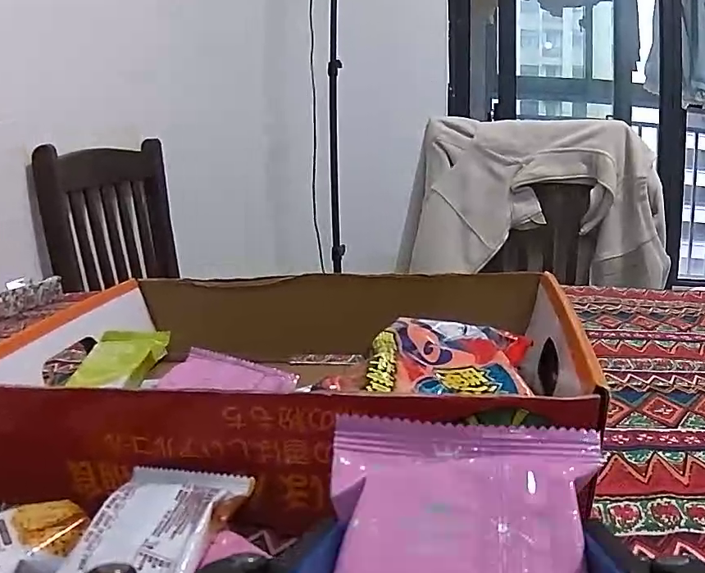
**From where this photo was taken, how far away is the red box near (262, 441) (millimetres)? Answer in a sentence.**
The camera is separated from the red box near (262, 441) by 233 millimetres.

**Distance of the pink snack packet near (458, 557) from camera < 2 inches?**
No.

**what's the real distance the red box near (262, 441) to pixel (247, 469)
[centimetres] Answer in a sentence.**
The distance separating the red box near (262, 441) and pixel (247, 469) is roughly 1.6 centimetres.

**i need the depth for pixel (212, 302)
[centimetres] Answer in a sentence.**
The camera sees pixel (212, 302) at a depth of 47.5 centimetres.

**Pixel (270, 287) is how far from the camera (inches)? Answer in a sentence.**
The camera sees pixel (270, 287) at a depth of 18.2 inches.

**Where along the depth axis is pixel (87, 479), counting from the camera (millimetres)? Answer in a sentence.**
The estimated depth of pixel (87, 479) from the camera is 260 millimetres.

